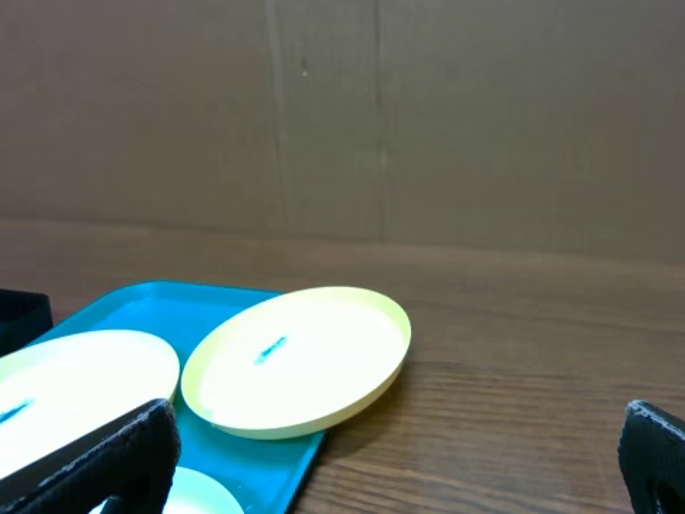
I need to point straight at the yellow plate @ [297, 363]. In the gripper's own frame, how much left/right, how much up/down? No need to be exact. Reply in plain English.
The in-plane displacement from the gripper axis to the yellow plate @ [297, 363] amounts to 3 inches to the left and 7 inches down.
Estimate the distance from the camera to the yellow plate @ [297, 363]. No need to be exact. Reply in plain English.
The picture puts the yellow plate @ [297, 363] at a depth of 16 inches.
